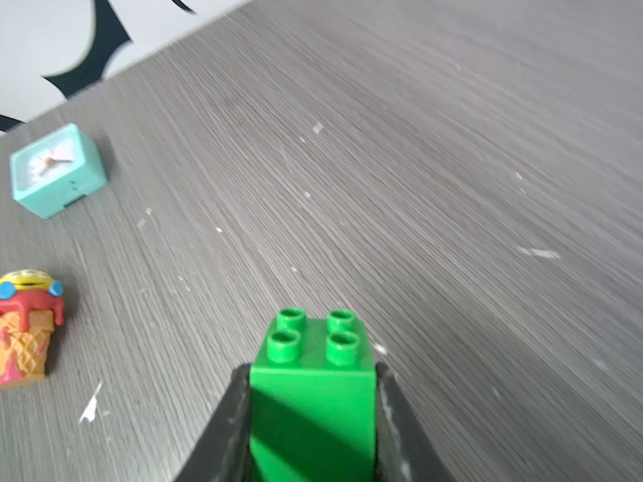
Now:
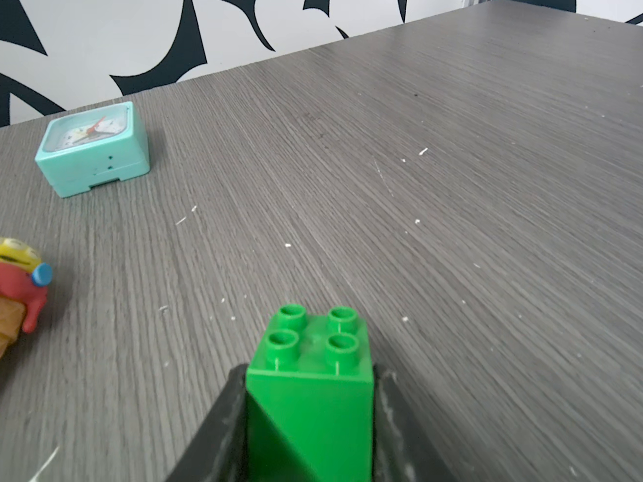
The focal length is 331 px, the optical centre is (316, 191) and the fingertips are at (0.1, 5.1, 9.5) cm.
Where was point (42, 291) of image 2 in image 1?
[59, 299]
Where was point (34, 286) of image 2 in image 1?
[53, 298]
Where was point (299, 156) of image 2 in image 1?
[223, 148]
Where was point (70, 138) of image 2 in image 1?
[34, 168]
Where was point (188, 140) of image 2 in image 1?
[132, 145]
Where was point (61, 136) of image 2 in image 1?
[26, 168]
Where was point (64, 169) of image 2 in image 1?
[40, 200]
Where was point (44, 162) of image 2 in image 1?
[22, 199]
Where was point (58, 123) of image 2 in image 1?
[18, 158]
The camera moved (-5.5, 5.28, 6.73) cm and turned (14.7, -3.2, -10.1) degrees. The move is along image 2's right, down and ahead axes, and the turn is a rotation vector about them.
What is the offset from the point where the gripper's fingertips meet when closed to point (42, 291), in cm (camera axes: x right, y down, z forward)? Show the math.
In image 1: (59, 299)
Lens distortion: small, but non-square pixels can throw off triangulation
Depth ≈ 14.9 cm
Right of the camera ≈ -12.3 cm
Down from the camera ≈ 4.2 cm
From the fingertips = (right, down, depth) - fingertips = (-12.3, 4.2, 14.9) - (0.1, 5.1, 9.5) = (-12.4, -0.9, 5.4) cm
Between the fingers? no
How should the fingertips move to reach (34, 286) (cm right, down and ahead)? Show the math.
In image 1: (53, 298)
Lens distortion: small, but non-square pixels can throw off triangulation
Depth ≈ 14.5 cm
Right of the camera ≈ -12.3 cm
Down from the camera ≈ 3.9 cm
From the fingertips = (right, down, depth) - fingertips = (-12.3, 3.9, 14.5) - (0.1, 5.1, 9.5) = (-12.4, -1.2, 5.0) cm
Between the fingers? no
